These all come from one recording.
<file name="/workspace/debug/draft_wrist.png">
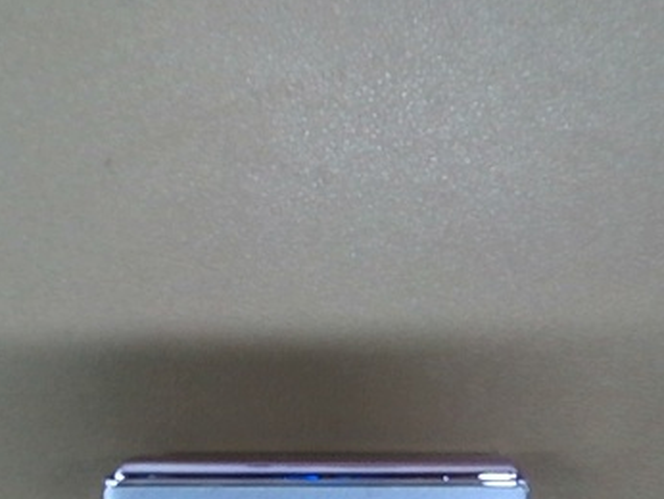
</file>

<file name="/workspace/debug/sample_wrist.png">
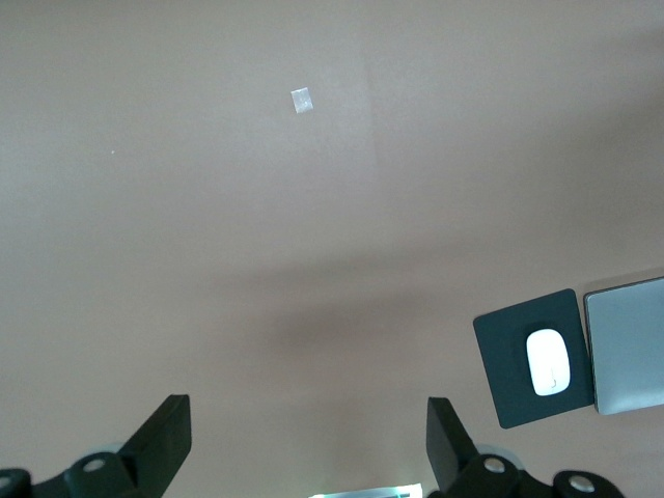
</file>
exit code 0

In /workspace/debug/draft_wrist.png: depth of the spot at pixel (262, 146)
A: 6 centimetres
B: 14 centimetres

B

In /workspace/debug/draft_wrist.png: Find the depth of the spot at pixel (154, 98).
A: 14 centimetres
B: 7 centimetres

A

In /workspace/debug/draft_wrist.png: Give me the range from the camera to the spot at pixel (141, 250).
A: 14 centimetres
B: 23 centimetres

A

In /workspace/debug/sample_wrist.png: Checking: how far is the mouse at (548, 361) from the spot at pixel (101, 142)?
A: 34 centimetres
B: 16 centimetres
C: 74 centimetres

C

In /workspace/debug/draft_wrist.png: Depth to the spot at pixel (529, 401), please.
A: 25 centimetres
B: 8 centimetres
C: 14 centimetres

C

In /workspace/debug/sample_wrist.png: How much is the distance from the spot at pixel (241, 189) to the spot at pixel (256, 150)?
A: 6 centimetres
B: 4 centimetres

A

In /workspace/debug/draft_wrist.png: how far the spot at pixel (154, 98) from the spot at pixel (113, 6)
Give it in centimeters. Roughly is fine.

2 centimetres

